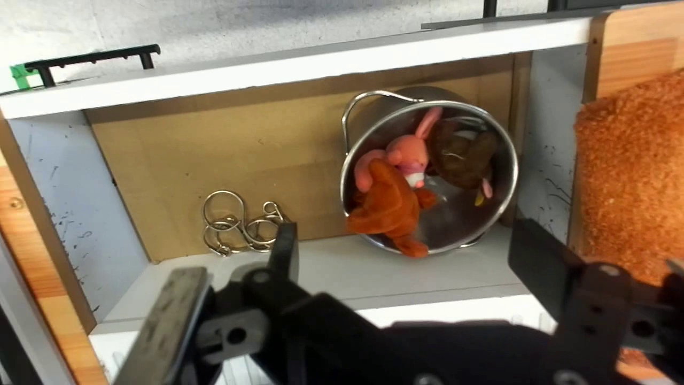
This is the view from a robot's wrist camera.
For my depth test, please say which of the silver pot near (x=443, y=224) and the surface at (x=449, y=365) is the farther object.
The silver pot near (x=443, y=224).
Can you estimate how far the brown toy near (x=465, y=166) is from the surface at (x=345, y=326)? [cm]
20.8 centimeters.
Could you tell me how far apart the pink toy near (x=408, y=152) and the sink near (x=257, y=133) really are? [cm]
11.6 centimeters.
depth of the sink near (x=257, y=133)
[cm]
30.1 centimeters.
